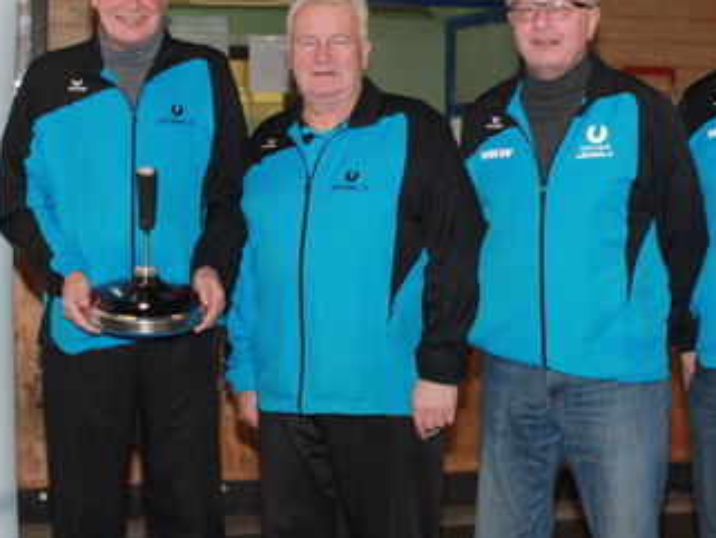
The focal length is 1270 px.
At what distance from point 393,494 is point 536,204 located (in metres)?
0.68

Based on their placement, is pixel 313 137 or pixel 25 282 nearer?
pixel 313 137

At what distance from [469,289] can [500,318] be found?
3.6 inches

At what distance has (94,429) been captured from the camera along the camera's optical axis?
9.52 feet

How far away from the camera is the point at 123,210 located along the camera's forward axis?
282 cm

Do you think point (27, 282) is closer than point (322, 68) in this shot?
No

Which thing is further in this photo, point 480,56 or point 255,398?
point 480,56

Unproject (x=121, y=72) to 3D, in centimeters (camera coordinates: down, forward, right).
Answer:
(-45, 286, -54)

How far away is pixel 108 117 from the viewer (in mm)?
2821

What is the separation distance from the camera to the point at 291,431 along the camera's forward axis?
2.74 meters

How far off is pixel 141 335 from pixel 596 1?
45.8 inches

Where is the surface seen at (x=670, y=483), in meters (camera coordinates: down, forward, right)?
(0.87, 5.24, 1.27)

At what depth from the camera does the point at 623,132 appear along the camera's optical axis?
2.56 metres

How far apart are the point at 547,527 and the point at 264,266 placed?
2.69 feet

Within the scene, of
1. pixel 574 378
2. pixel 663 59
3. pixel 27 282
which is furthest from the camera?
pixel 663 59

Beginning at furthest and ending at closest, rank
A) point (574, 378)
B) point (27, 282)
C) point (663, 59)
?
point (663, 59)
point (27, 282)
point (574, 378)

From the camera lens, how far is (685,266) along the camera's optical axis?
266cm

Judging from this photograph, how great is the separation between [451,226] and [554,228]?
0.70ft

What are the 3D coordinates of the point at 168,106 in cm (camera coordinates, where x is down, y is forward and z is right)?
(-37, 286, -43)

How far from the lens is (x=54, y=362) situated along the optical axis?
2.91 m

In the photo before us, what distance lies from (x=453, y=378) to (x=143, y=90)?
3.11ft

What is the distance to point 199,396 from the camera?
9.68 ft

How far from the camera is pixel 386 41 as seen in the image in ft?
25.1
